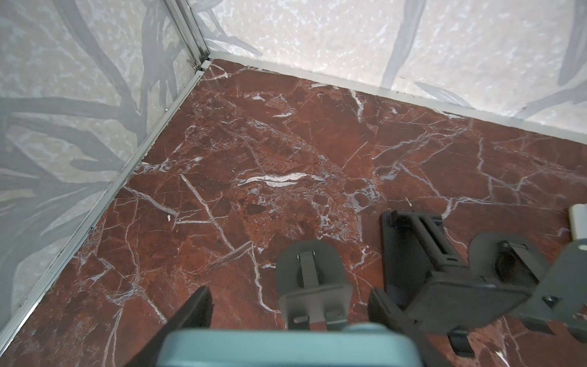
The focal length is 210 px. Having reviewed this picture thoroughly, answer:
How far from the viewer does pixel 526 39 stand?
0.250 meters

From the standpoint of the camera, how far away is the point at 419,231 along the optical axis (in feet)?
0.689

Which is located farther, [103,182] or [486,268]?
[103,182]

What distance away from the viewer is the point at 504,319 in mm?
213

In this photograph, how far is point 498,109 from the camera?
0.324 m

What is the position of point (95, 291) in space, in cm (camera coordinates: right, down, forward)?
(-24.7, 12.7, 25.8)

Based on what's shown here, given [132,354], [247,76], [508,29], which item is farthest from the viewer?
[247,76]

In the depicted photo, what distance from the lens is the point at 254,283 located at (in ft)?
0.808

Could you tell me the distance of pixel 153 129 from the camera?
0.419m

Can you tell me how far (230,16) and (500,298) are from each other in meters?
0.495

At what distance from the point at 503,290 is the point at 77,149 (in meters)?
0.521

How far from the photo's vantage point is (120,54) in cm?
33.2

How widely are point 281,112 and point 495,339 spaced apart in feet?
1.203

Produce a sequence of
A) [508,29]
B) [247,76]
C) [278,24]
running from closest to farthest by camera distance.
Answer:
[508,29]
[278,24]
[247,76]

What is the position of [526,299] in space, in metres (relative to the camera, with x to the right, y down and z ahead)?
(0.163, 0.076, 0.143)

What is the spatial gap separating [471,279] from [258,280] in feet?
0.659

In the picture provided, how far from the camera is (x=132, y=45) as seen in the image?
34.4 cm

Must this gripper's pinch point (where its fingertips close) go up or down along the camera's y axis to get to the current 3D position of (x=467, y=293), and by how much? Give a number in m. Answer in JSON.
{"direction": "down", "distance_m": 0.023}

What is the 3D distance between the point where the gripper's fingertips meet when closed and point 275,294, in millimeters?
163

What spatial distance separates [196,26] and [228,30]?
6.8 centimetres

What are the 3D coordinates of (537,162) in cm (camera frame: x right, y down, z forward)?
(32.7, -2.5, 27.4)

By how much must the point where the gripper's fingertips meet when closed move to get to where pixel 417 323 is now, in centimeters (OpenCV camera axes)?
(11.4, 6.8, 9.3)

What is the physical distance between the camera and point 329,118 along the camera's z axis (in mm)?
331

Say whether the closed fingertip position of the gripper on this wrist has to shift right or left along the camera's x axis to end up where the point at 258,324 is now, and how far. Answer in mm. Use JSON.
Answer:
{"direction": "left", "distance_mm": 37}

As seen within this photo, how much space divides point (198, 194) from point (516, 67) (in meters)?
0.463

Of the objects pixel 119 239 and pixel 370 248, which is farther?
pixel 119 239

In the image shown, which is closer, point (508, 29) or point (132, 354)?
point (132, 354)
